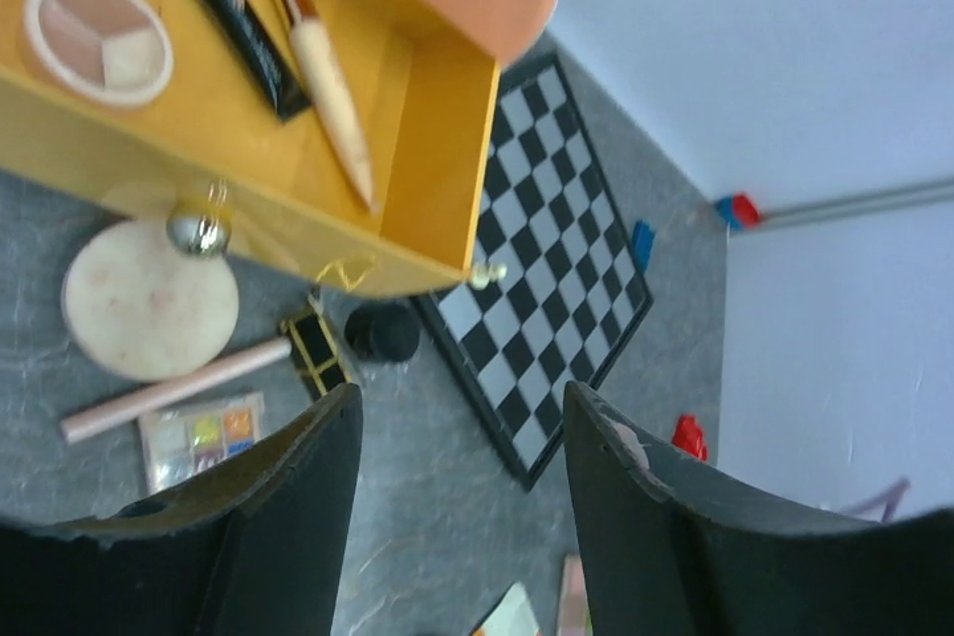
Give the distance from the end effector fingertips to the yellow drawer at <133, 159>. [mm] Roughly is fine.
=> It measures 132 millimetres.
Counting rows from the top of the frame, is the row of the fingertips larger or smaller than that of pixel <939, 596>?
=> The row number is smaller for the fingertips.
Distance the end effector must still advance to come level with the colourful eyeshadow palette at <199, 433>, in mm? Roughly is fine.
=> Around 80 millimetres to go.
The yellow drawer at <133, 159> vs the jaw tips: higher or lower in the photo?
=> In the photo, the yellow drawer at <133, 159> appears higher than the jaw tips.
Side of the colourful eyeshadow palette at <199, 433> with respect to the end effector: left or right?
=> Left, as far as I can tell.
